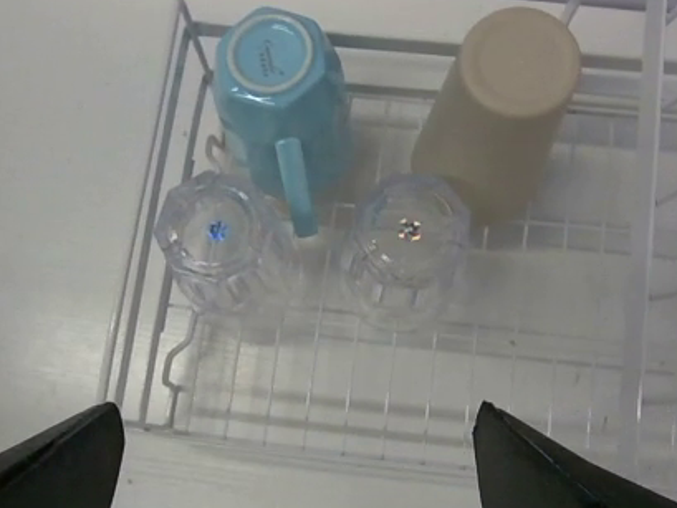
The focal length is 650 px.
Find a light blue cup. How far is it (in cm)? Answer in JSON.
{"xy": [280, 93], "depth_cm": 34.6}
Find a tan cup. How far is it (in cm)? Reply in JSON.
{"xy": [490, 129], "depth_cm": 33.5}
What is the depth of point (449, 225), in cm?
35.4
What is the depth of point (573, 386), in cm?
46.7
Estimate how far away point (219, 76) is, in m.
0.355
